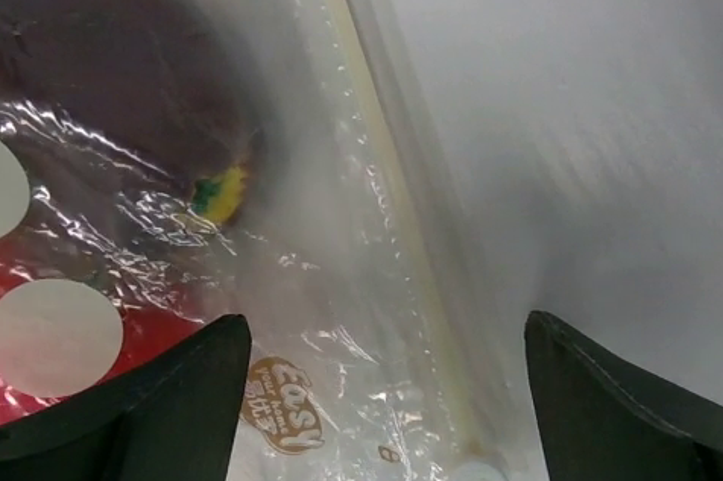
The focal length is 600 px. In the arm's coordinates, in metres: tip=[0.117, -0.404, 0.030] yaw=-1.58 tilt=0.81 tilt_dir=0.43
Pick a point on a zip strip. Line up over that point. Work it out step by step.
Zip strip: at (388, 193)
Going straight down, the gripper lands at: (408, 314)
Gap right in the image ≈ -0.005 m
Gap up in the image ≈ 0.033 m
Image right, in the arm's axes = (cos(yaw), sin(yaw)) = (cos(-1.58), sin(-1.58)) = (-0.009, -1.000)
Image up, in the arm's axes = (-sin(yaw), cos(yaw)) = (1.000, -0.009)
Move = gap right × image right + gap up × image up = -0.005 × (-0.009, -1.000) + 0.033 × (1.000, -0.009) = (0.033, 0.005) m
Goal = tip + move = (0.117, -0.404) + (0.033, 0.005) = (0.150, -0.399) m
Length of the move = √(0.033² + 0.005²) = 0.033 m
Lined up before the move (within 0.02 m)? 0.033 ≥ 0.02, so no
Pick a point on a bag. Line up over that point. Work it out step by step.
Bag: at (344, 404)
Going straight down, the gripper lands at: (408, 314)
Gap right in the image ≈ -0.023 m
Gap up in the image ≈ -0.031 m
Image right, in the arm's axes = (cos(yaw), sin(yaw)) = (cos(-1.58), sin(-1.58)) = (-0.009, -1.000)
Image up, in the arm's axes = (-sin(yaw), cos(yaw)) = (1.000, -0.009)
Move = gap right × image right + gap up × image up = -0.023 × (-0.009, -1.000) + (-0.031) × (1.000, -0.009) = (-0.031, 0.023) m
Goal = tip + move = (0.117, -0.404) + (-0.031, 0.023) = (0.086, -0.381) m
Length of the move = √((-0.031)² + 0.023²) = 0.039 m
Lined up before the move (within 0.02 m)? 0.039 ≥ 0.02, so no
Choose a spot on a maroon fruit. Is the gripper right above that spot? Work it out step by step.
Maroon fruit: at (85, 40)
Going straight down, the gripper lands at: (408, 314)
Gap right in the image ≈ -0.050 m
Gap up in the image ≈ 0.068 m
Image right, in the arm's axes = (cos(yaw), sin(yaw)) = (cos(-1.58), sin(-1.58)) = (-0.009, -1.000)
Image up, in the arm's axes = (-sin(yaw), cos(yaw)) = (1.000, -0.009)
Move = gap right × image right + gap up × image up = -0.050 × (-0.009, -1.000) + 0.068 × (1.000, -0.009) = (0.068, 0.049) m
Goal = tip + move = (0.117, -0.404) + (0.068, 0.049) = (0.185, -0.355) m
Length of the move = √(0.068² + 0.049²) = 0.084 m
Lined up (within 0.02 m)? 0.084 ≥ 0.02, so no
